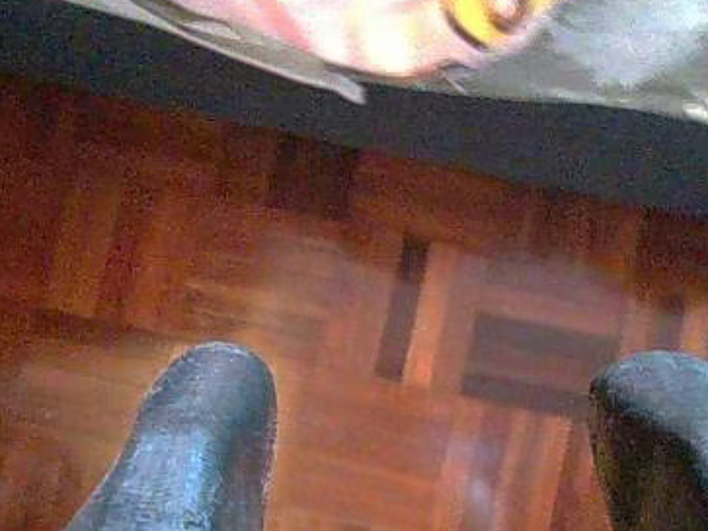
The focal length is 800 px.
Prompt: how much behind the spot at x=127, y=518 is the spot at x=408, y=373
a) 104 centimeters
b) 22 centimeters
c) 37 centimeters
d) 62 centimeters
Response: d

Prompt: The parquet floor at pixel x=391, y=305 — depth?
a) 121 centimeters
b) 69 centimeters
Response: b

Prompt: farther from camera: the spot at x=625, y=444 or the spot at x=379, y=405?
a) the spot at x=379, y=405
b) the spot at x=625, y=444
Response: a

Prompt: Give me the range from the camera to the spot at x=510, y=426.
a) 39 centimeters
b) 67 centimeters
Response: b

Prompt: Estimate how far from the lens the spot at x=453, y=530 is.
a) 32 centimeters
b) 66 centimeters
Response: b

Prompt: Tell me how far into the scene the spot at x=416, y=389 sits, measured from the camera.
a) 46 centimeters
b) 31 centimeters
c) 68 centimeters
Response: c

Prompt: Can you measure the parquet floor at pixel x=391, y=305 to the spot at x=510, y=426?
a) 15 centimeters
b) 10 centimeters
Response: a

